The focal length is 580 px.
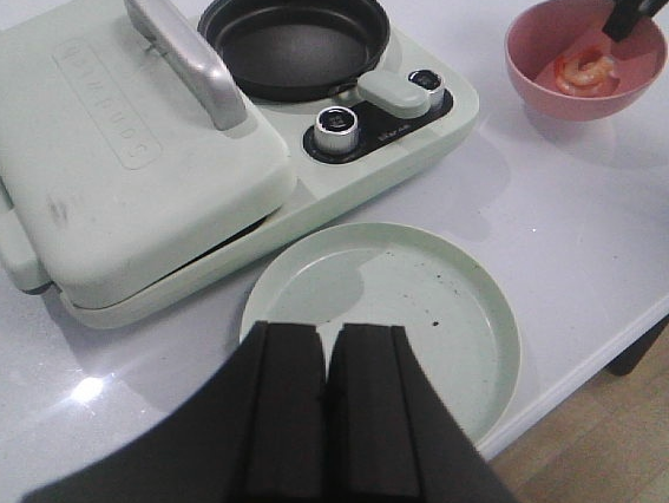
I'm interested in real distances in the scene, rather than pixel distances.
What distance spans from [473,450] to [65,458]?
1.141 feet

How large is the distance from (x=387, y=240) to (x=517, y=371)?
0.440ft

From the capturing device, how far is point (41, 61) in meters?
0.414

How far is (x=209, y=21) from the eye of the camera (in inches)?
19.70

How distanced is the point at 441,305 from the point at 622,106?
0.237m

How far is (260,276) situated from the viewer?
434 millimetres

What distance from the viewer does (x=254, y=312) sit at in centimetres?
39.9

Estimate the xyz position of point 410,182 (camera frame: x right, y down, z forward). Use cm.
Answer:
(6.5, -5.9, 49.4)

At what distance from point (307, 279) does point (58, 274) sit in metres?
0.168

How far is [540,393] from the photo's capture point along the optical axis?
0.384 metres

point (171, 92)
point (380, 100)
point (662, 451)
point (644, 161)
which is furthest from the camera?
point (662, 451)

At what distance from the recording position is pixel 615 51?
53.0 cm

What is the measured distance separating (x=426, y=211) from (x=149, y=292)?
0.230m

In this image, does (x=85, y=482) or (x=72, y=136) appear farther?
(x=72, y=136)

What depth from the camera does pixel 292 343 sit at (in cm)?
10.9

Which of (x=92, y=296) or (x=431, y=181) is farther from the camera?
(x=431, y=181)

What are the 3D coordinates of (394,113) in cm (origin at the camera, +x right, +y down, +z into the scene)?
(4.3, -9.9, 41.3)

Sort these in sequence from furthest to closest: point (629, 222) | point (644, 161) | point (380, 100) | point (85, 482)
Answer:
point (644, 161)
point (629, 222)
point (380, 100)
point (85, 482)

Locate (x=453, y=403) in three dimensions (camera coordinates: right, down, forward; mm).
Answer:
(76, 96, 373)

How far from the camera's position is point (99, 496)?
64 mm

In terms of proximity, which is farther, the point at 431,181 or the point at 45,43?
the point at 431,181

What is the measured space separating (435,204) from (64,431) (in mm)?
316

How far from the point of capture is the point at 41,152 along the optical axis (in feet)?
1.215
